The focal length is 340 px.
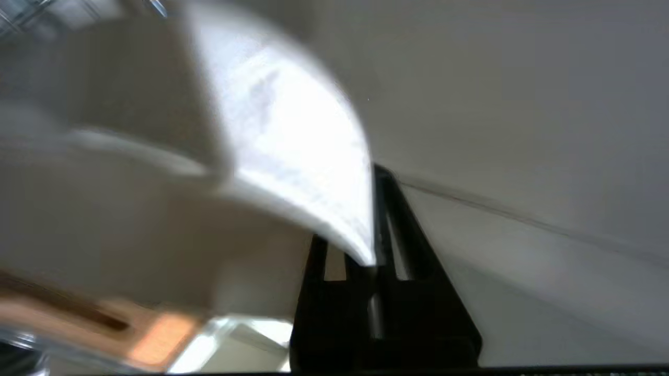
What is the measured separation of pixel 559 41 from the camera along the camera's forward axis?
173mm

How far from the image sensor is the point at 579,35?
169mm

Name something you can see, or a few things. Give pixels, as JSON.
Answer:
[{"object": "off-white bowl", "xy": [292, 151]}]
